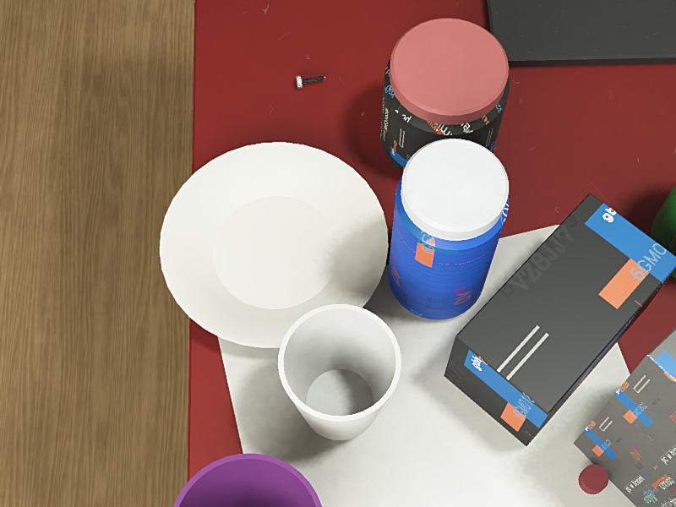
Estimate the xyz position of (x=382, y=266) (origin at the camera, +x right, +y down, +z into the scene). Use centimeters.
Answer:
(3.0, 0.9, 66.8)

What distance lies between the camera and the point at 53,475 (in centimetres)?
137.5

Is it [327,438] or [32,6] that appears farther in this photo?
[32,6]

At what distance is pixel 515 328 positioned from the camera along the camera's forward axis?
589 millimetres

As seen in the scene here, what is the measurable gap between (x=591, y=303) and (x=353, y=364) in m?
0.16

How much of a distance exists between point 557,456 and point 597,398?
49mm

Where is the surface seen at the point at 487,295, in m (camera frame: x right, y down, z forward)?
(0.103, 0.029, 0.683)

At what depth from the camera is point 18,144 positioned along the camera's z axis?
5.257 ft

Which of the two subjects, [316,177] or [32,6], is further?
[32,6]

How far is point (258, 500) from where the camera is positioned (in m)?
0.59

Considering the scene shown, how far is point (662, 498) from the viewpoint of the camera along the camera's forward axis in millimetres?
578

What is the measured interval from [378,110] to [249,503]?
0.31 m

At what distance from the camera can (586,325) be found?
1.935ft

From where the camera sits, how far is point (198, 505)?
0.55 metres

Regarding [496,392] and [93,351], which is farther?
[93,351]

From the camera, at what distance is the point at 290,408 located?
0.65 metres

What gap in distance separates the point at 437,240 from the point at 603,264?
0.11 metres
